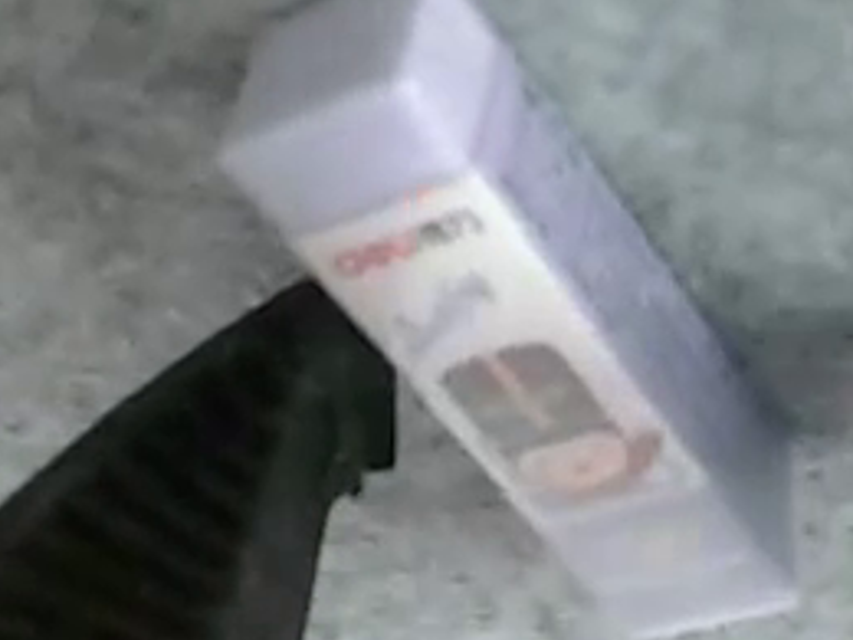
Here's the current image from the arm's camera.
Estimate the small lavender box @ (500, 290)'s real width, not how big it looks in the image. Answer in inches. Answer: Around 0.9 in across.
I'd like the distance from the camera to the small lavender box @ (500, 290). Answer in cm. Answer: Somewhere near 11.1 cm.
